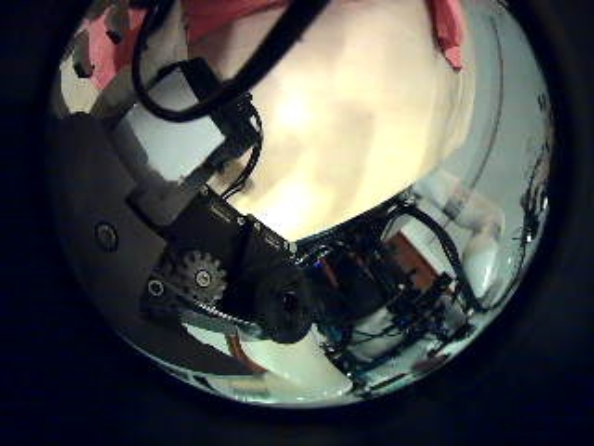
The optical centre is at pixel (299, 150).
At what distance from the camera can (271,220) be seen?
136 millimetres

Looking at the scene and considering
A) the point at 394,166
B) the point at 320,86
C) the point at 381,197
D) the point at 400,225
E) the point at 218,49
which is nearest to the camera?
the point at 218,49

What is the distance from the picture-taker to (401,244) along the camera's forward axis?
1026 mm

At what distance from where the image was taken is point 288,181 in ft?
0.395

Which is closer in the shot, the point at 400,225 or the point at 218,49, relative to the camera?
the point at 218,49

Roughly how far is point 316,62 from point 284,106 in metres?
0.038

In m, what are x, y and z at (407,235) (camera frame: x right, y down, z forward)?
(1.130, 0.883, 1.079)

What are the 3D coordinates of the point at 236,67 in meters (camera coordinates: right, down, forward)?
(-0.037, -0.049, 0.072)

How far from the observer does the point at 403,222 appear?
1.021 m

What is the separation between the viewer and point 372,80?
0.104 metres

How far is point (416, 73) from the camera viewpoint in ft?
0.383

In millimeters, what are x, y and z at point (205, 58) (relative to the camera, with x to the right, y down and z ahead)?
(-55, -54, 62)

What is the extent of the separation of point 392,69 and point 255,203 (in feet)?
0.588

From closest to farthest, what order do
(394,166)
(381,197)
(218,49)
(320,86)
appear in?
(218,49) < (320,86) < (394,166) < (381,197)

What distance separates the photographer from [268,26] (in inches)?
2.58

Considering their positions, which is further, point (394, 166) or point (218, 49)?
point (394, 166)

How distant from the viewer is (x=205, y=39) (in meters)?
0.057

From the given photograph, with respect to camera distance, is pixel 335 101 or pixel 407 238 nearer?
pixel 335 101

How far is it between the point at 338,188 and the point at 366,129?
6.9 cm

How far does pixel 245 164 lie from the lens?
0.329ft

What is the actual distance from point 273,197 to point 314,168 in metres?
0.046

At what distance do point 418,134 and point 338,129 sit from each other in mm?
150

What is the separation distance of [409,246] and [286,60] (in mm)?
1736
